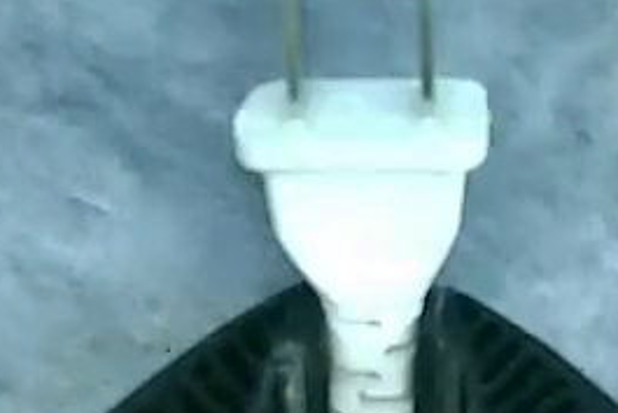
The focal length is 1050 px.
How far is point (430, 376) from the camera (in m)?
0.114
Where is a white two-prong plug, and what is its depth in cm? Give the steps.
Position in the image: (364, 162)
Endpoints: (235, 148), (461, 214)
Size in the image = √((461 − 235)² + (214 − 148)²) = 235 px
Real size ≈ 2.4 cm
Distance = focal length × real size ÷ size in the image = 1050 × 2.4 ÷ 235 = 10.7 cm
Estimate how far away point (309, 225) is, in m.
0.105
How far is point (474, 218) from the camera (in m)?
0.115
